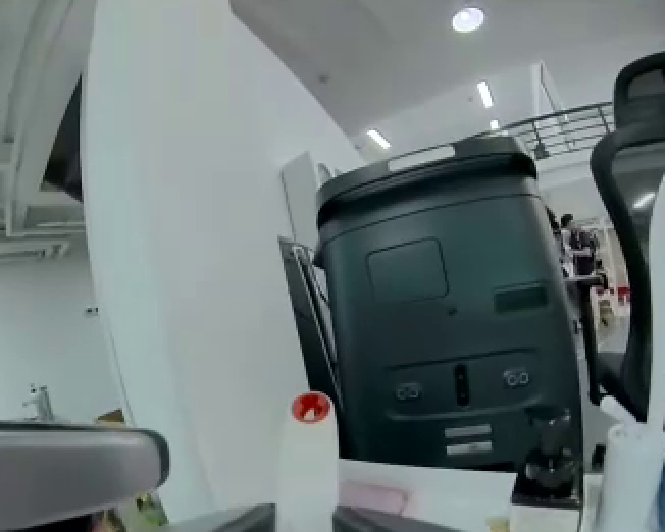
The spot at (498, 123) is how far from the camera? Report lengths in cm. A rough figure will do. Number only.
561
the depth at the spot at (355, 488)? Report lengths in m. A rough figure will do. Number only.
0.32
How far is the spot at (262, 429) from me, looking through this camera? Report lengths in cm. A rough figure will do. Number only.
40
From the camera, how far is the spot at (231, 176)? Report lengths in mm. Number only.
504
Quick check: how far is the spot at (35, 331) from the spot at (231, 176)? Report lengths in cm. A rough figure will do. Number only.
381
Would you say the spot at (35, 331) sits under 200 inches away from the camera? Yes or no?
Yes
